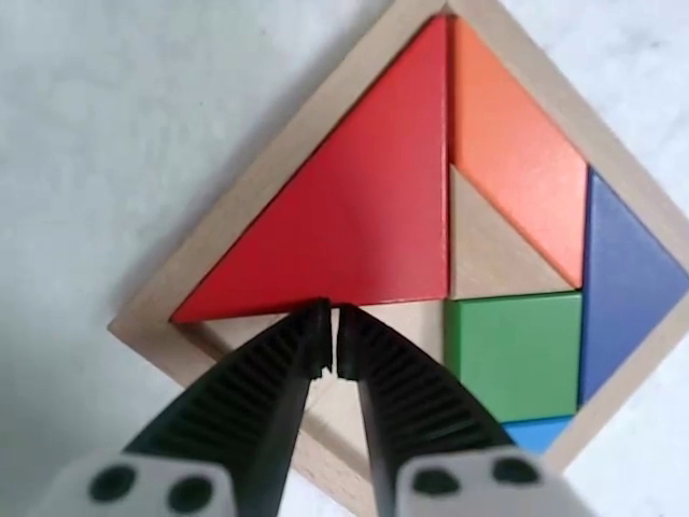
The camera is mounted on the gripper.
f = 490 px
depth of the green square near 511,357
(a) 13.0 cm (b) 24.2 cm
(a) 13.0 cm
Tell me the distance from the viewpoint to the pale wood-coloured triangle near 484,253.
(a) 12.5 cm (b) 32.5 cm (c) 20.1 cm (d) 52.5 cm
(a) 12.5 cm
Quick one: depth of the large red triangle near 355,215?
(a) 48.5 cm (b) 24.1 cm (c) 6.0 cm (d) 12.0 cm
(d) 12.0 cm
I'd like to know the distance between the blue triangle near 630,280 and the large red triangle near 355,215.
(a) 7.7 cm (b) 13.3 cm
(a) 7.7 cm
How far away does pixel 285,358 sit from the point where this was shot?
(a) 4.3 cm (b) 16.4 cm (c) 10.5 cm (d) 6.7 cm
(c) 10.5 cm
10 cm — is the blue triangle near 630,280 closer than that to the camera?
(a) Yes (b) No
(b) No
